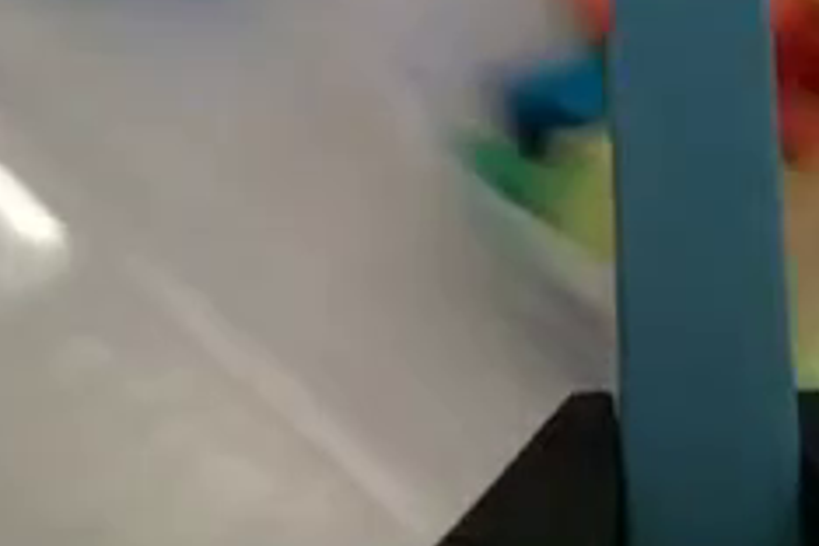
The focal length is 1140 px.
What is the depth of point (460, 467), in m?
0.276
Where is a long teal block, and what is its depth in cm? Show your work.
Position in the image: (705, 397)
Opposite edges: (621, 426), (799, 420)
Apparent size = sqrt((799 - 621)^2 + (426 - 420)^2) = 178 px
True size: about 1.5 cm
Distance from the camera = focal length * true size / apparent size = 1140 * 1.5 / 178 = 9.6 cm
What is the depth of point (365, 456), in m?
0.279
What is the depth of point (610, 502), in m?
0.081
